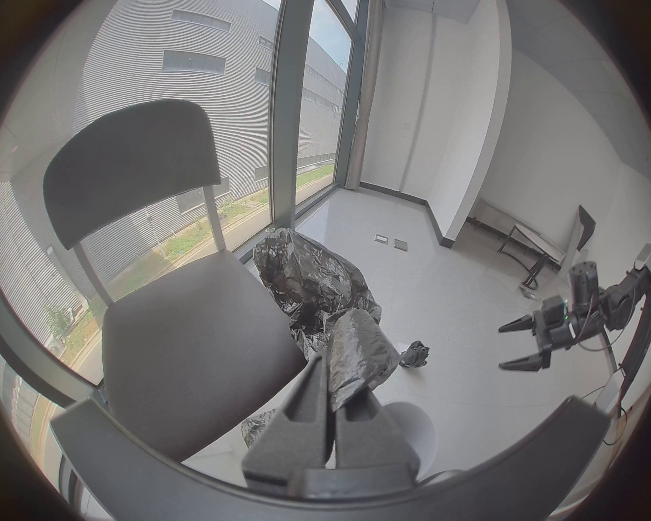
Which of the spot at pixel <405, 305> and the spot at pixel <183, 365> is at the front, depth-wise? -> the spot at pixel <183, 365>
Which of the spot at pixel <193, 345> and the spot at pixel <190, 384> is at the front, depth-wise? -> the spot at pixel <190, 384>
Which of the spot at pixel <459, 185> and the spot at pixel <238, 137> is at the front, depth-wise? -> the spot at pixel <238, 137>
